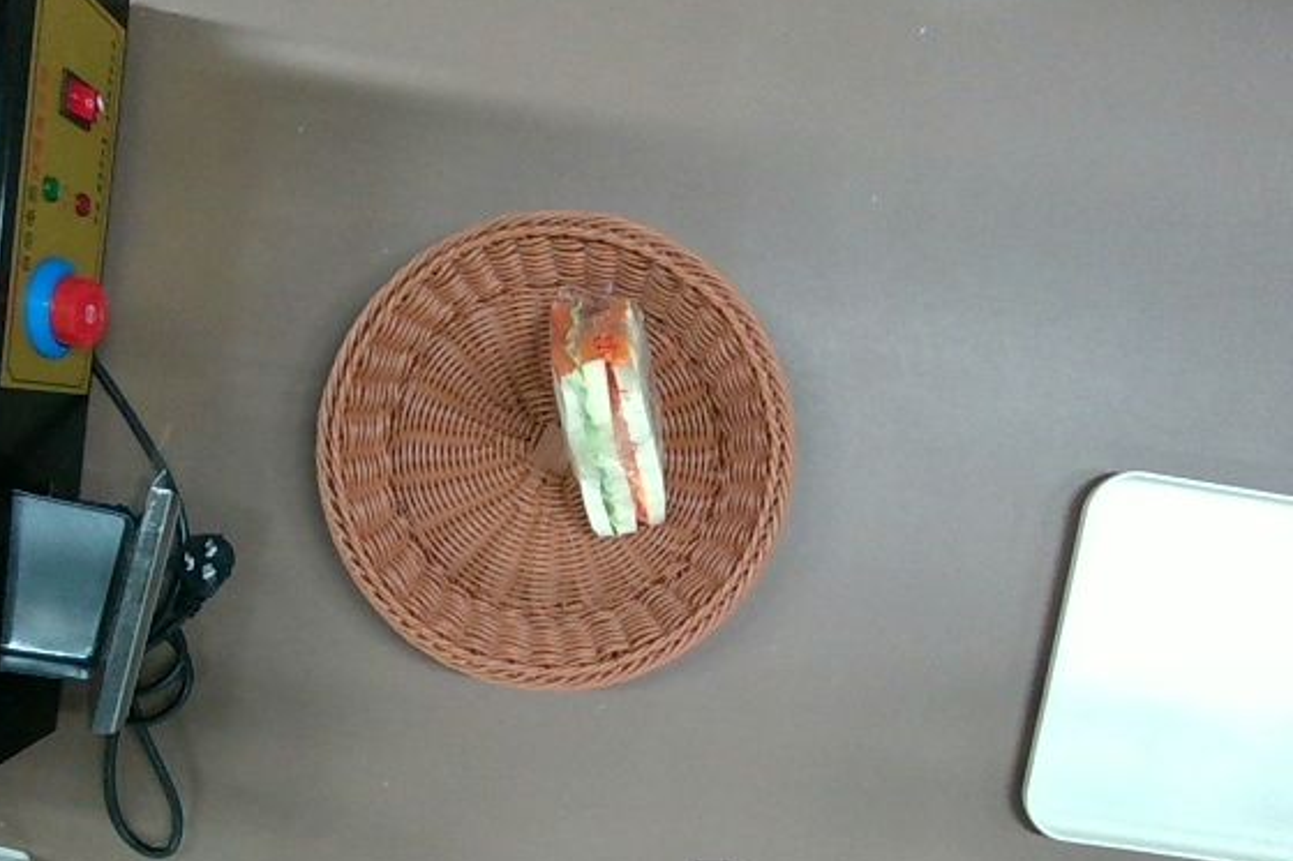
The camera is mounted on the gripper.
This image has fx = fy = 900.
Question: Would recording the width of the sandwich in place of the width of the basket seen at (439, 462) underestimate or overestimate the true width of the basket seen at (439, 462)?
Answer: underestimate

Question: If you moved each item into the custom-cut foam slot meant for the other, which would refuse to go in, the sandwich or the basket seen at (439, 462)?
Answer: the basket

